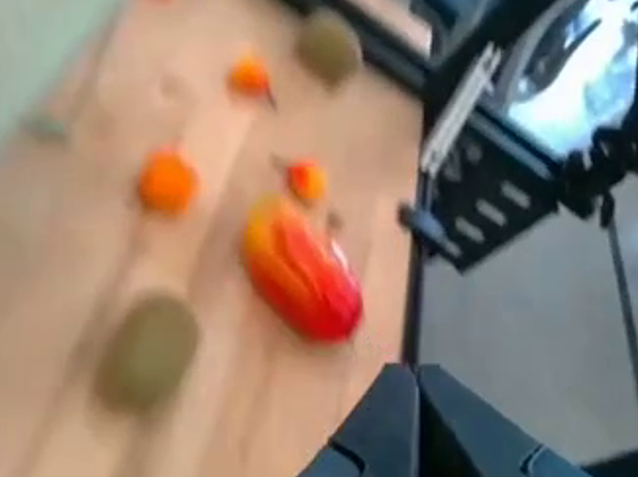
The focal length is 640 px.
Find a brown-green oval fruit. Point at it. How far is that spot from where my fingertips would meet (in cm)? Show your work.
Where the fingertips would meet: pixel (409, 386), depth ≈ 11.0 cm
Brown-green oval fruit: pixel (152, 348), depth ≈ 35.2 cm
Forward = object depth − fingertip depth = 35.2 − 11.0 = 24.2 cm
Right of the fingertips ≈ -12.0 cm
Down from the fingertips ≈ 2.2 cm
Distance = √(forward² + right² + down²) = √(24.2² + (-12.0)² + 2.2²) = 27.1 cm
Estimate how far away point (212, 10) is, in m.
0.611
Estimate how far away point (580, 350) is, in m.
2.311
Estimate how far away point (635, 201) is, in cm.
335.0
